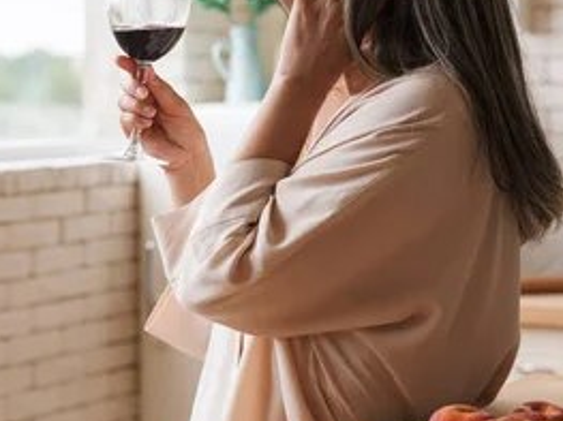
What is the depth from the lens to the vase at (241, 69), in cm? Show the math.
Edge pixels: (232, 25), (245, 104)
Physical size across the view: about 22.8 cm
Size in pixels = sqrt((245 - 232)^2 + (104 - 25)^2) = 80 px
Focal length: about 1750 px
Distance from the camera = focal length * physical size / size in pixels = 1750 * 22.8 / 80 = 498.8 cm
